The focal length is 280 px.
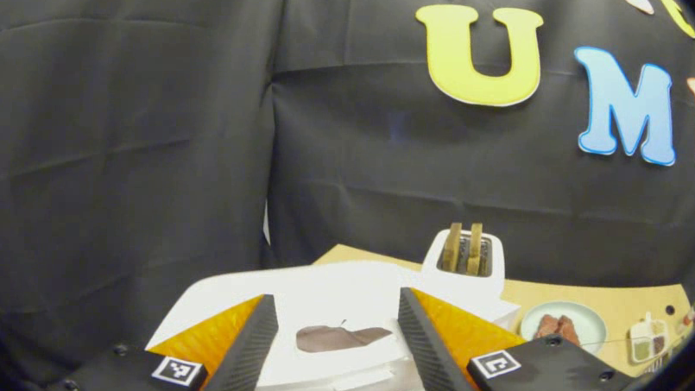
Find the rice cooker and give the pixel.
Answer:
[328, 347]

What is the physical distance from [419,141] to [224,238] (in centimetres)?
61.1

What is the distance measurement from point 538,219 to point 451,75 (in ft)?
1.458

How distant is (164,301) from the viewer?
0.581 meters

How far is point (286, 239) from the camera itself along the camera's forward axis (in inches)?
36.40

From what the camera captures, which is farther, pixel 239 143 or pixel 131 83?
pixel 239 143

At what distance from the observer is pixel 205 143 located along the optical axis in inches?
25.29

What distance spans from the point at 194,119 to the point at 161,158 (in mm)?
145

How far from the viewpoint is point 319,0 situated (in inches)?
26.76

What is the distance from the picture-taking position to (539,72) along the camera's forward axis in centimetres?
46.5

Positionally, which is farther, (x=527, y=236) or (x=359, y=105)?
(x=359, y=105)

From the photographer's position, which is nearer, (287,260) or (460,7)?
(460,7)

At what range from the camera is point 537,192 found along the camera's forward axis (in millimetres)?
539

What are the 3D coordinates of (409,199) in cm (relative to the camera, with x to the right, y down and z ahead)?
(16.0, 1.4, 69.4)

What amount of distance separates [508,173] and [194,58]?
2.786ft

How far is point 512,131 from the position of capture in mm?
537

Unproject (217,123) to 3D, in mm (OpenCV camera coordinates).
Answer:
(-350, -216, 659)

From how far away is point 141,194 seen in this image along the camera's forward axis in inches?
20.40
